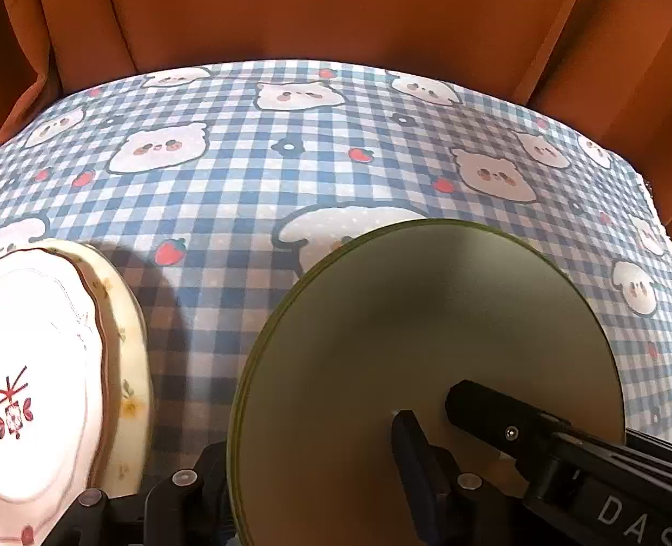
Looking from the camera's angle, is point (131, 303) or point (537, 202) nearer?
point (131, 303)

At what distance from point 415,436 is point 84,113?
1.636ft

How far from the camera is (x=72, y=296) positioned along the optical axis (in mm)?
128

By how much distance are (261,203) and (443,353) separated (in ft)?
0.57

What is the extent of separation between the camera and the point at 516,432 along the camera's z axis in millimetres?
85

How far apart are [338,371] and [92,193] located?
27.2cm

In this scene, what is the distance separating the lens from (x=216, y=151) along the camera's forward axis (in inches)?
10.66

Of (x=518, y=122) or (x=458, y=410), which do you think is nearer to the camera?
(x=458, y=410)

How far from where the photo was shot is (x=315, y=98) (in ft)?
1.13

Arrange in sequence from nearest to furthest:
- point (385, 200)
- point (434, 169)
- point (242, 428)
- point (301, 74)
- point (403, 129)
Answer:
point (242, 428), point (385, 200), point (434, 169), point (403, 129), point (301, 74)

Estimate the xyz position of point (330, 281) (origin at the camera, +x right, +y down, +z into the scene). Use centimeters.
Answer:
(-0.2, 0.2, 9.3)

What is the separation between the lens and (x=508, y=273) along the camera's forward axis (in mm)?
108

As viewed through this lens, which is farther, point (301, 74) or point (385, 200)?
point (301, 74)

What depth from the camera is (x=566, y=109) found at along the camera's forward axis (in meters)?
0.42

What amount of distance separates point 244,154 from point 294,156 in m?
0.04

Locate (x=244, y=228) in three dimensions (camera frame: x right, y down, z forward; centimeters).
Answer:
(-6.3, -3.2, 22.5)

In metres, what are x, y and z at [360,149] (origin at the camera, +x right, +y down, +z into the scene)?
(0.023, -0.116, 0.295)

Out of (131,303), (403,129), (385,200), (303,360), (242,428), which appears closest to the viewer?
(242,428)

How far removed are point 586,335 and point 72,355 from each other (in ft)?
0.73

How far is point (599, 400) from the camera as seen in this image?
8.5 centimetres

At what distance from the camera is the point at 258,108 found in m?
0.32

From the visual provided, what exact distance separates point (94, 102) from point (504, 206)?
1.696ft

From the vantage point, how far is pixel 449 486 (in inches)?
2.60
